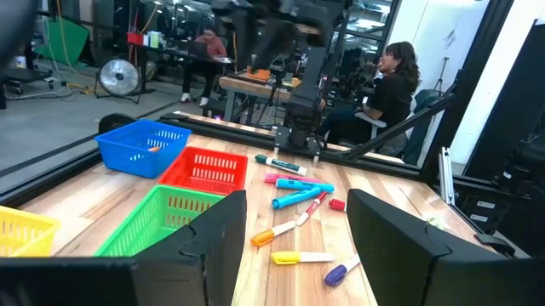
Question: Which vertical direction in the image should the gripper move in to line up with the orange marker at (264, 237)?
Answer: Down.

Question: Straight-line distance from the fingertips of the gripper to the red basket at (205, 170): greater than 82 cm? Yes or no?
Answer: No.

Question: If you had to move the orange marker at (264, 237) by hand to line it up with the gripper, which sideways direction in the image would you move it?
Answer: Right.

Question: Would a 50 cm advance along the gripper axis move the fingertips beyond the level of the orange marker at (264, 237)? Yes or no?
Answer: Yes.

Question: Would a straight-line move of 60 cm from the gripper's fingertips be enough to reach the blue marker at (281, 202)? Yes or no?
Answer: Yes.

